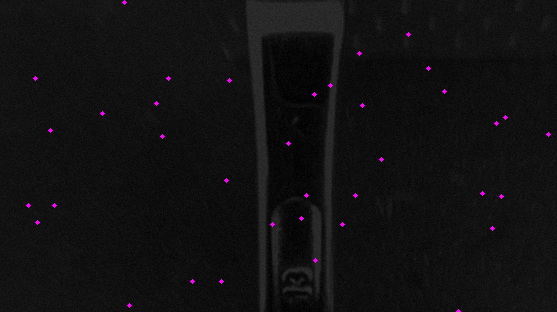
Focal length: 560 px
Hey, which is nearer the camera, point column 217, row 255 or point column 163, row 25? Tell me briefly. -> point column 217, row 255
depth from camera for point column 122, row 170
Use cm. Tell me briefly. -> Approximately 32.5 cm.
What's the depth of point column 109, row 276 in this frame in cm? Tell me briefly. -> That's 30.7 cm.
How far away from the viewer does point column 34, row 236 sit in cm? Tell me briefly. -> I'd say 32.7 cm.
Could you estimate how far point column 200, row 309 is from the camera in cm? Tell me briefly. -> It's roughly 28.9 cm from the lens.
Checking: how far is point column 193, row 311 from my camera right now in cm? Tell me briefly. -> Somewhere near 28.9 cm.
